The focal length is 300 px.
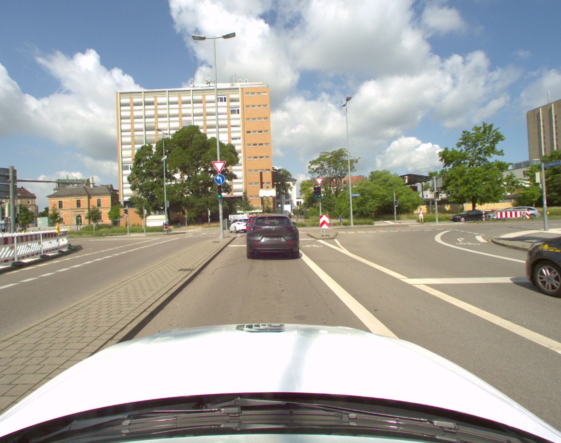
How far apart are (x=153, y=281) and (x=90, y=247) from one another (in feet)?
49.0

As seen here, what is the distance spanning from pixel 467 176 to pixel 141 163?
179ft

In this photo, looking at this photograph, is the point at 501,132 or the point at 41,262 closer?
the point at 41,262

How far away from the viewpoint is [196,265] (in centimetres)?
812

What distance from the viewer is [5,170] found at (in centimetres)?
2120

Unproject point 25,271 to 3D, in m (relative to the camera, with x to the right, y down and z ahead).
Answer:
(-8.36, 1.62, 9.17)

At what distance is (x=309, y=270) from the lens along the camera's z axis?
813 cm

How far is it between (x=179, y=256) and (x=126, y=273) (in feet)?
6.94

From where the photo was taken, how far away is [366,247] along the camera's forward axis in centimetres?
1319

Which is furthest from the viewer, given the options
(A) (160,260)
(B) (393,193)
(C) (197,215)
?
(C) (197,215)

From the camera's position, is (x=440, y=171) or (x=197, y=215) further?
(x=197, y=215)

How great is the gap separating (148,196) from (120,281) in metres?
53.3

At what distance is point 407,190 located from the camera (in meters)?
50.9

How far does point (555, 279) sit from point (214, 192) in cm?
5563

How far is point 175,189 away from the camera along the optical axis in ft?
170

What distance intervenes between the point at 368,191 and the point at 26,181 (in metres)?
42.0

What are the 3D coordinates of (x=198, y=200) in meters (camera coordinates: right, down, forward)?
(-15.25, -3.91, 53.83)

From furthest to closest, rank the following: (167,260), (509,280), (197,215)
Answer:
(197,215), (167,260), (509,280)

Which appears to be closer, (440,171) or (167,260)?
(167,260)

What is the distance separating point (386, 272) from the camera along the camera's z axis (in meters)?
7.74

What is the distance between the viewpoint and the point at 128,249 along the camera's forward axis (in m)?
14.7

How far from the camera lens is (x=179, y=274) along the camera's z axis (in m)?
6.93

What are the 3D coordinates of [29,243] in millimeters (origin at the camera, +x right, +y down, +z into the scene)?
(-9994, 876, 11080)
